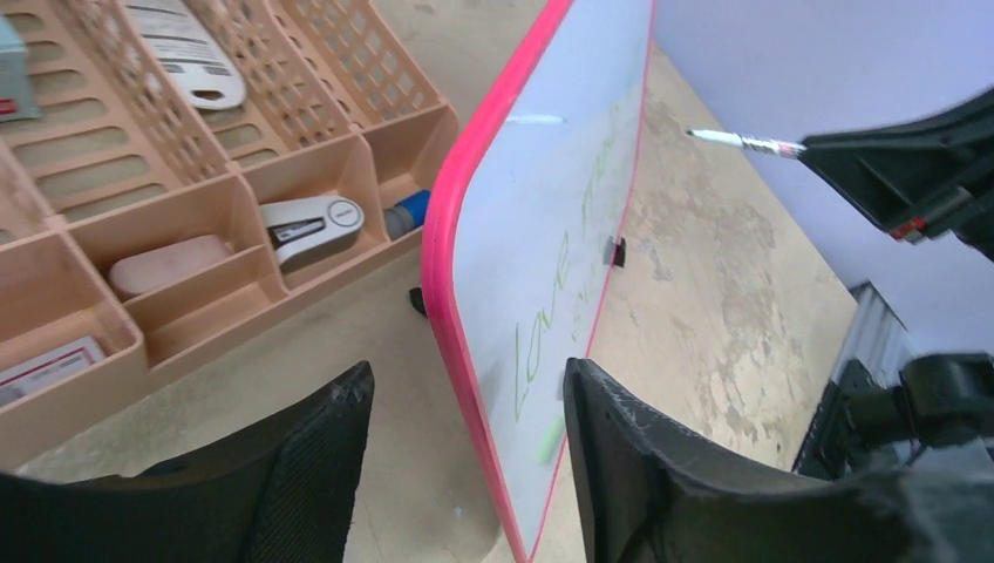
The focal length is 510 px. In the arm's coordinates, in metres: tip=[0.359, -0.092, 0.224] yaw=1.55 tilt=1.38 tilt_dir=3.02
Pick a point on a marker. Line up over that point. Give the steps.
Marker: pixel (784, 149)
Spot straight below the gripper: (478, 371)
Offset right in the image ≈ 0.246 m
Offset up in the image ≈ 0.216 m
Image right, in the arm's axes = (cos(yaw), sin(yaw)) = (cos(1.55), sin(1.55)) = (0.021, 1.000)
Image up, in the arm's axes = (-sin(yaw), cos(yaw)) = (-1.000, 0.021)
Move = offset right * image right + offset up * image up = 0.246 * (0.021, 1.000) + 0.216 * (-1.000, 0.021) = (-0.211, 0.251) m
Target = tip + move = (0.359, -0.092) + (-0.211, 0.251) = (0.148, 0.159) m
Length of the move = sqrt((-0.211)^2 + 0.251^2) = 0.328 m
Lined up before moving (within 0.02 m)? 0.328 >= 0.02, so no
